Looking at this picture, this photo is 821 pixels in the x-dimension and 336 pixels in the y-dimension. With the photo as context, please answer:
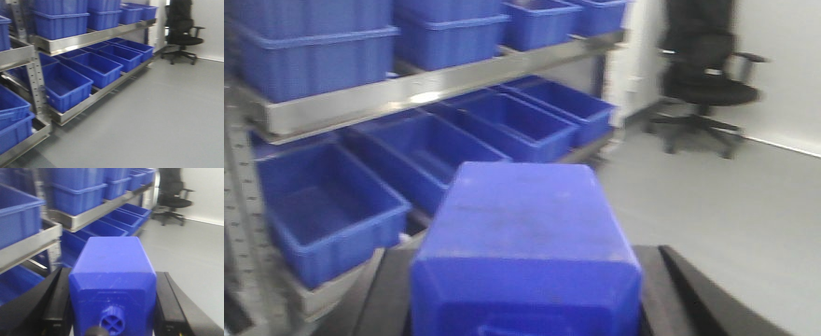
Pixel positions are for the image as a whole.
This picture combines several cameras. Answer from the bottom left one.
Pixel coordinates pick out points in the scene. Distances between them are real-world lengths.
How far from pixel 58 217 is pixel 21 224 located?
0.372m

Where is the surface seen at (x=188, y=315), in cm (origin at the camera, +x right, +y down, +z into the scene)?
(3.3, 3.0, 7.2)

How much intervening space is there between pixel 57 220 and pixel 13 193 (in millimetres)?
339

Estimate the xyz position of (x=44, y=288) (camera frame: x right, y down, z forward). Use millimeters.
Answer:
(-32, 23, 88)

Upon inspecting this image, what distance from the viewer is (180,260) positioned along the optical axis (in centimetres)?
201.6

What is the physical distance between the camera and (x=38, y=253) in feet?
2.608

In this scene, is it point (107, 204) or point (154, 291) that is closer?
point (154, 291)

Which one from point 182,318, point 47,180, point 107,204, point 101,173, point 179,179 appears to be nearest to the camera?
point 182,318

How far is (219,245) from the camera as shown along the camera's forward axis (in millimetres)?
2352

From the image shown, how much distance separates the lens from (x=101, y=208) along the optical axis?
126.6cm

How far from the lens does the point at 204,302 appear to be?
1.441m

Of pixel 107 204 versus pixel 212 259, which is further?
pixel 212 259

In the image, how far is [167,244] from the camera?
7.826 ft

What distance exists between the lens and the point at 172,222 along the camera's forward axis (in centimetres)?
313.9

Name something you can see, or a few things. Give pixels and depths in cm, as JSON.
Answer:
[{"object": "knobbed block", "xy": [112, 280], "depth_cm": 8.2}]

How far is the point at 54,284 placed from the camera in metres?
0.097

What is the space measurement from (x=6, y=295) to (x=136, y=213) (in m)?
1.917

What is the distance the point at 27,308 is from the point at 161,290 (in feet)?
0.208
